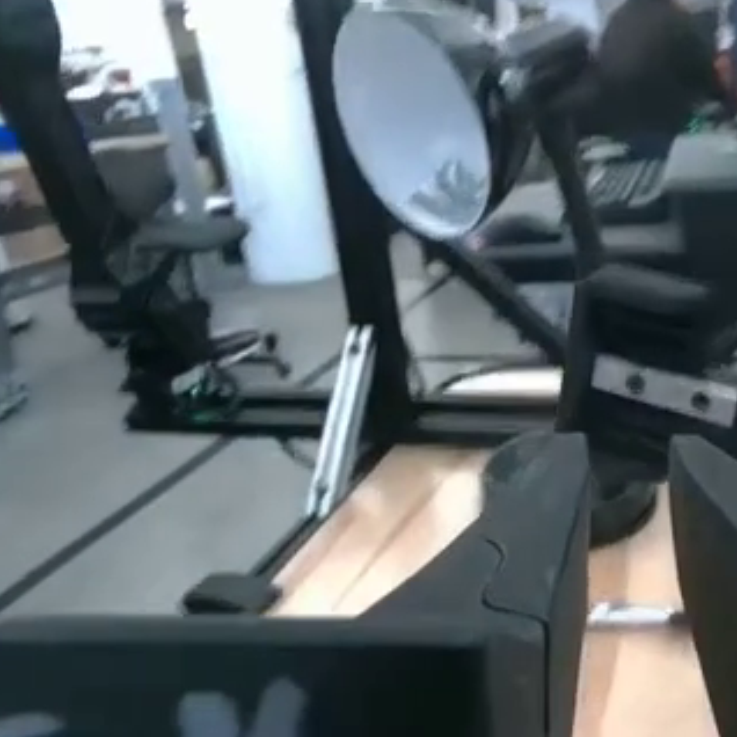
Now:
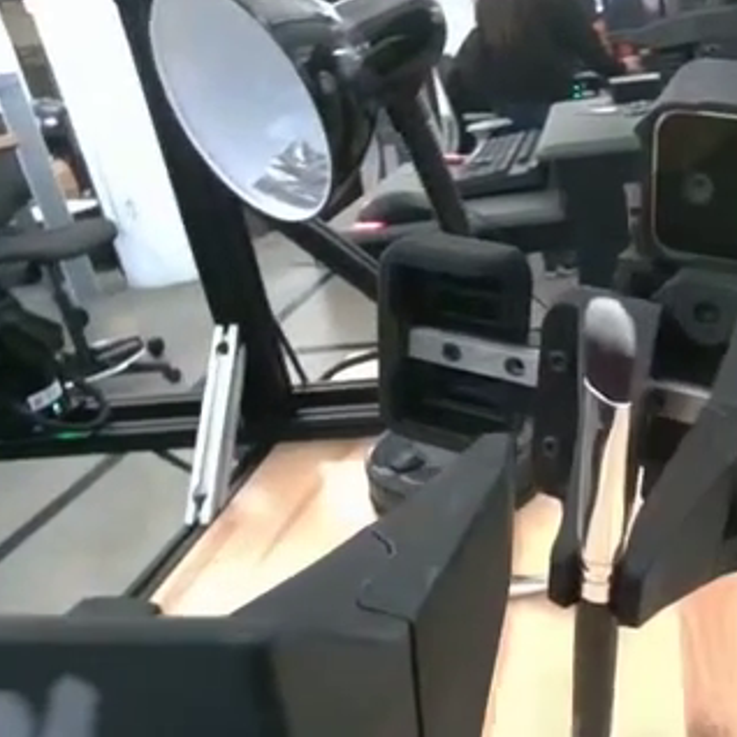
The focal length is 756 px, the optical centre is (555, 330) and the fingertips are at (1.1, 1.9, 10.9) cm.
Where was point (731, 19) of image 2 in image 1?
out of view
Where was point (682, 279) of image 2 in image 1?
out of view
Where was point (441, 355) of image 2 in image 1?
[624, 386]
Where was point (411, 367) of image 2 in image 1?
[591, 395]
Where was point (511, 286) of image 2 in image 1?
[701, 323]
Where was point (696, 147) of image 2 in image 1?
out of view
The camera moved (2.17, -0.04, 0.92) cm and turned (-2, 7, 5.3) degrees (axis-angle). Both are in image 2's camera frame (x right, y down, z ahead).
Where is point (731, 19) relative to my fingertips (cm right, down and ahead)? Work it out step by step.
In image 1: out of view, so can't triangulate
Depth: about 24.0 cm
Right of the camera = (x - centre x) * depth / focal length = (731 - 555) * 24.0 / 756 = 5.6 cm
Down from the camera = (y - centre y) * depth / focal length = (19 - 330) * 24.0 / 756 = -9.9 cm
From the fingertips = (right, down, depth) - fingertips = (5.6, -9.9, 24.0) - (1.1, 1.9, 10.9) = (4.5, -11.8, 13.1) cm
Between the fingers? no
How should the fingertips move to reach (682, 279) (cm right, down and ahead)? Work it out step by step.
In image 1: out of view, so can't triangulate
Depth: about 19.9 cm
Right of the camera = (x - centre x) * depth / focal length = (682 - 555) * 19.9 / 756 = 3.3 cm
Down from the camera = (y - centre y) * depth / focal length = (279 - 330) * 19.9 / 756 = -1.3 cm
From the fingertips = (right, down, depth) - fingertips = (3.3, -1.3, 19.9) - (1.1, 1.9, 10.9) = (2.2, -3.2, 9.0) cm
Between the fingers? no
